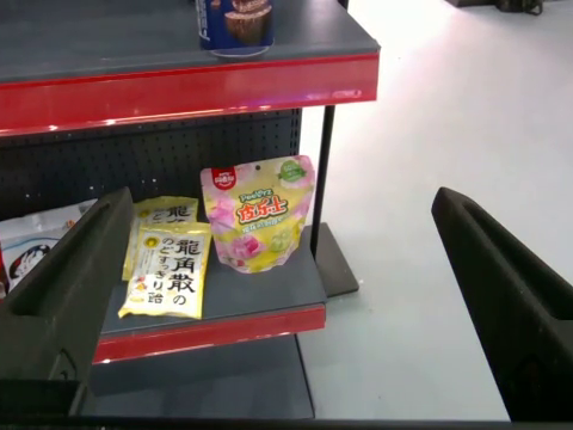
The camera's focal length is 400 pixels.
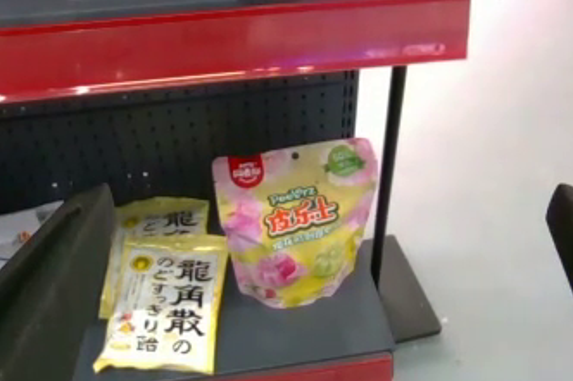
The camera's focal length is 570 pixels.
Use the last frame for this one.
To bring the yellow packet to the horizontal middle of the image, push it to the right.
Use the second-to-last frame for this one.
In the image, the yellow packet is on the left.
